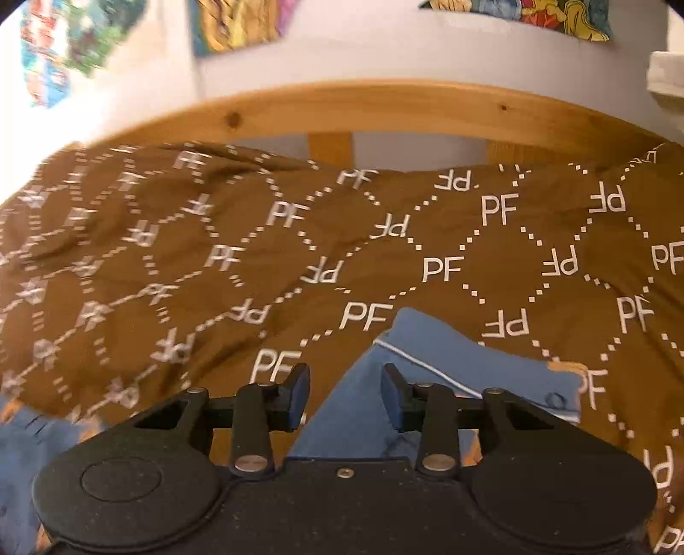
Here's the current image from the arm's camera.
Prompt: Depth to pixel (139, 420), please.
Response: 65 millimeters

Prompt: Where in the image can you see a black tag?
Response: I can't see the black tag here.

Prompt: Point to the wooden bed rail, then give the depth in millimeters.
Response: (364, 111), 285 millimeters

